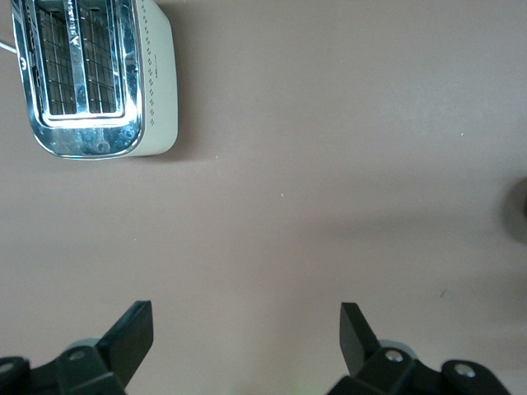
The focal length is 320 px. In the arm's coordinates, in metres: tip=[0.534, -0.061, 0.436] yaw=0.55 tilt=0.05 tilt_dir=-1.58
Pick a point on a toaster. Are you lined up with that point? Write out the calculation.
Toaster: pixel (97, 61)
Going straight down, the gripper lands at: (266, 204)
Gap right in the picture ≈ -0.213 m
Gap up in the picture ≈ 0.217 m
Picture right, in the arm's axes = (cos(yaw), sin(yaw)) = (cos(0.55), sin(0.55)) = (0.853, 0.523)
Picture up, in the arm's axes = (-sin(yaw), cos(yaw)) = (-0.523, 0.853)
Move = gap right × picture right + gap up × picture up = -0.213 × (0.853, 0.523) + 0.217 × (-0.523, 0.853) = (-0.295, 0.074) m
Goal = tip + move = (0.534, -0.061) + (-0.295, 0.074) = (0.239, 0.013) m
Distance to move = √((-0.295)² + 0.074²) = 0.304 m
Lined up (within 0.02 m)? 0.304 ≥ 0.02, so no
